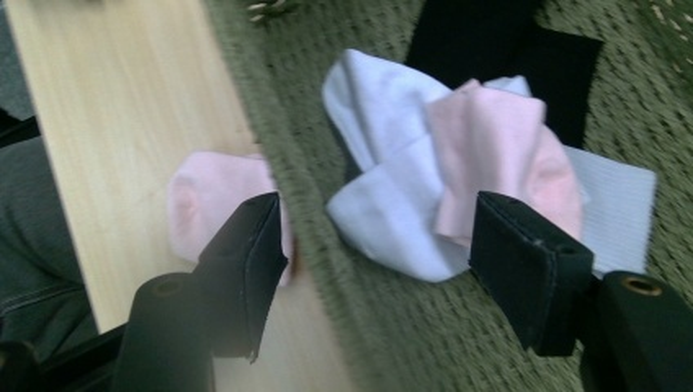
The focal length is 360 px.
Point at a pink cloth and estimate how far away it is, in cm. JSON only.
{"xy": [500, 152], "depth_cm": 17.4}
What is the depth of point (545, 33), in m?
0.233
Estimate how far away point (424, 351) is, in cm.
22.6
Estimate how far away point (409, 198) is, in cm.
21.5
